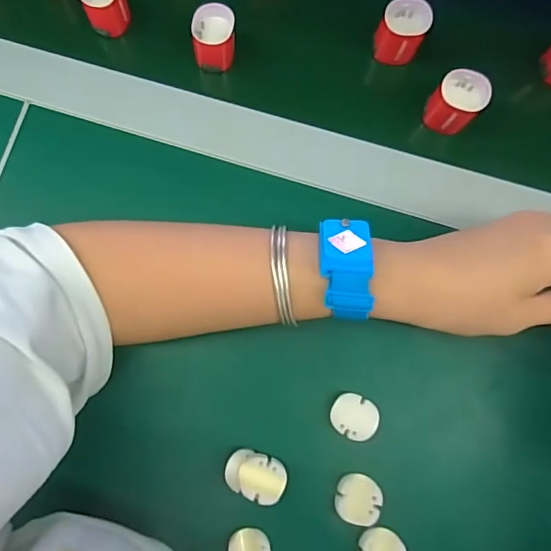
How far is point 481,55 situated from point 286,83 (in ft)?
0.480

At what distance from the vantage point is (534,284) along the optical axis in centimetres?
26.9

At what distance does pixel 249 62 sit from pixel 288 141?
3.76 inches

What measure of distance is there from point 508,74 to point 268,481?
1.122 ft

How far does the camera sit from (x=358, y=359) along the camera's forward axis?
322mm

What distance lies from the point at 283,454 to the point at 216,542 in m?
0.064

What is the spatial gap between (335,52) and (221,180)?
0.444 ft

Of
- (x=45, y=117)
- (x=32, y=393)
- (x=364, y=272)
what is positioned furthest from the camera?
(x=45, y=117)

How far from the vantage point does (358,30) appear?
1.297 feet

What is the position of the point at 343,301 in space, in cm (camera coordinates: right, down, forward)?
(3.3, 1.3, 26.8)

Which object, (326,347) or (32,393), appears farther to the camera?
(326,347)

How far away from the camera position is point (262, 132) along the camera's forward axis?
344 millimetres

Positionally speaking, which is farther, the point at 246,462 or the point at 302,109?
the point at 302,109

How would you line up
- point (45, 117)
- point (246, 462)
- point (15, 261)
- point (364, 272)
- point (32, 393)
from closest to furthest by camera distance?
point (32, 393)
point (15, 261)
point (364, 272)
point (246, 462)
point (45, 117)

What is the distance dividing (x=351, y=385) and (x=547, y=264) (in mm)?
125

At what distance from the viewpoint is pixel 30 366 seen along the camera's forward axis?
20.4cm

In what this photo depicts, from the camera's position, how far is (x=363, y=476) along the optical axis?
0.315 meters

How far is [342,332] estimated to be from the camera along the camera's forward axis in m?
0.323

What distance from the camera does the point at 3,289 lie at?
21.4 cm

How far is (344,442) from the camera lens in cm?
31.8

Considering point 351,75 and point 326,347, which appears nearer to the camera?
point 326,347

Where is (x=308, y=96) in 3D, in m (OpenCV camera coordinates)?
(0.023, -0.142, 0.399)

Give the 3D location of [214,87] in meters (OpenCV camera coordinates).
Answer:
(-0.050, -0.148, 0.386)
